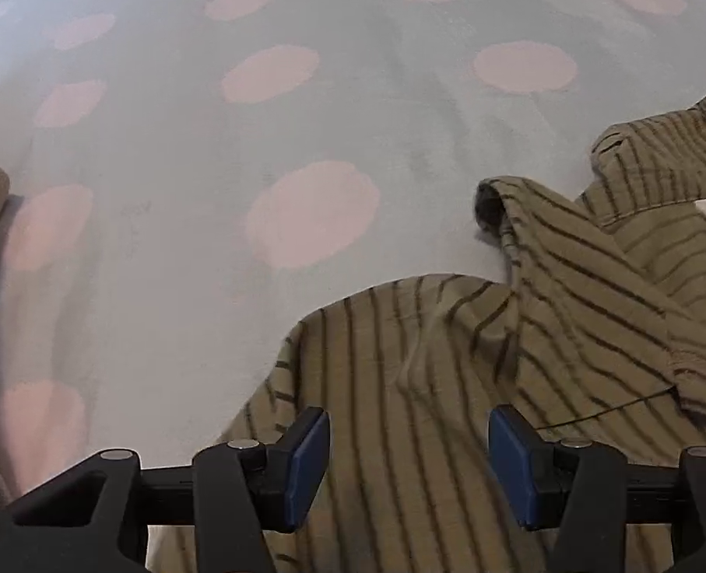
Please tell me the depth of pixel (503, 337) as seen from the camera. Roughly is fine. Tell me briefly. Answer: It's roughly 21 centimeters from the lens.
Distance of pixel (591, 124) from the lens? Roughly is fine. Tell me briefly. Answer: The depth is 32 centimeters.
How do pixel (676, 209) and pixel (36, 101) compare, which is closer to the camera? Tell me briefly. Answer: Pixel (676, 209) is closer to the camera.
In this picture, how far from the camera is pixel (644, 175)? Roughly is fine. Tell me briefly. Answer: I'd say 25 centimeters.
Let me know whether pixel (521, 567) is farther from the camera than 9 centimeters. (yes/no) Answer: yes
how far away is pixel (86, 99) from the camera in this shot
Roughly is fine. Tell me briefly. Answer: Depth: 42 centimeters.
